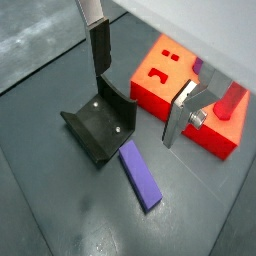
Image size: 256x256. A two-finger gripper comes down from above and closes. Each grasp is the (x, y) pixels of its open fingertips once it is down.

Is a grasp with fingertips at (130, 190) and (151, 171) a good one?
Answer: Yes

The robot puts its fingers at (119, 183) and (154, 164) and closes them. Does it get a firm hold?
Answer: Yes

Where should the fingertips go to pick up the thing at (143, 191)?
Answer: [[126, 185], [150, 166]]

